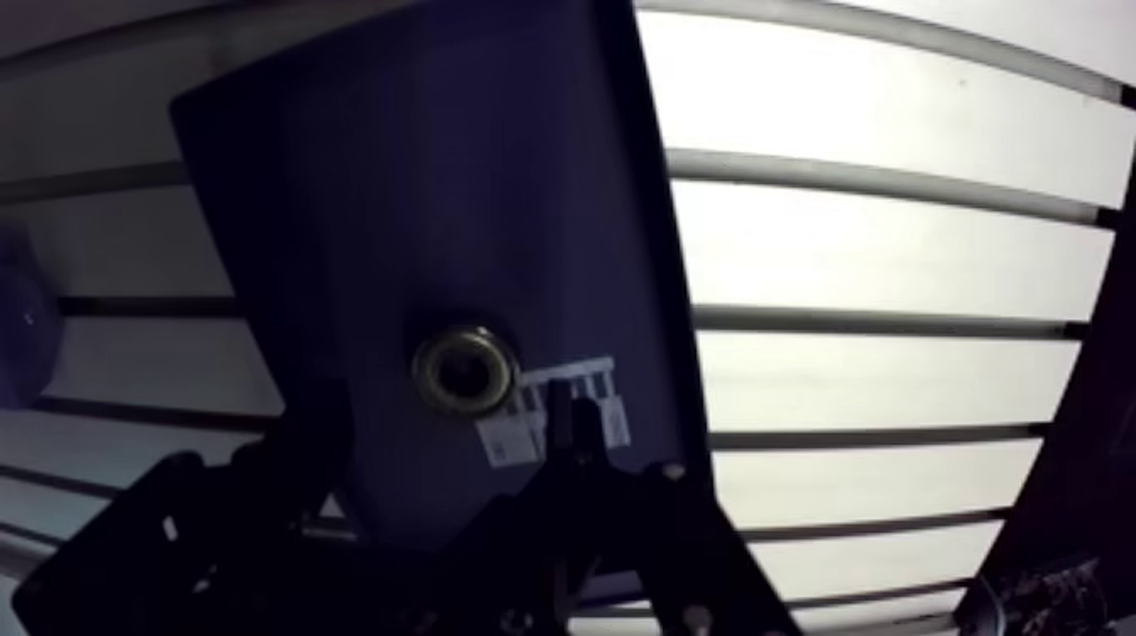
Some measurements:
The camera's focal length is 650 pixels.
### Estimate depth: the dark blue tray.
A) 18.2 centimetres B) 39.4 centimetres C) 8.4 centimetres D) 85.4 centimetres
A) 18.2 centimetres

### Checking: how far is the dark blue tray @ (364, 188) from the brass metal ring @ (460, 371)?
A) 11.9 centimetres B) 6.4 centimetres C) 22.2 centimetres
B) 6.4 centimetres

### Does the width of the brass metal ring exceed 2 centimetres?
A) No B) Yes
B) Yes

